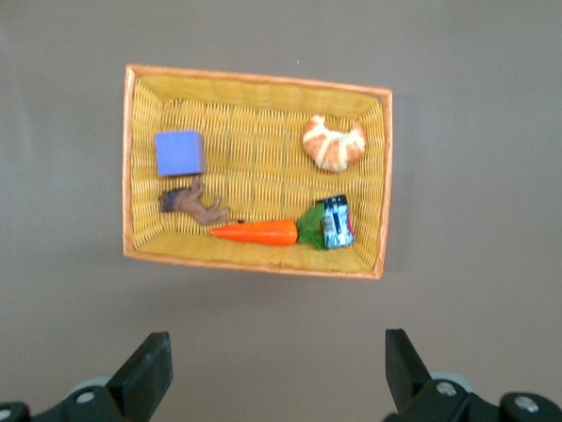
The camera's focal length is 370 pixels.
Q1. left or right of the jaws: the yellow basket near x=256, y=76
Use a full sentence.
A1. Measured against the claw, the yellow basket near x=256, y=76 lies left.

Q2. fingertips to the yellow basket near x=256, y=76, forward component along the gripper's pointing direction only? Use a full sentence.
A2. Moving straight along its axis, the tool tip reaches the level of the yellow basket near x=256, y=76 after 0.392 m.

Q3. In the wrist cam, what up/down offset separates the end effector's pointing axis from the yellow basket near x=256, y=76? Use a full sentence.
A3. The up/down move of the end effector in its own frame that lines it up with the yellow basket near x=256, y=76 is 0.198 m up.

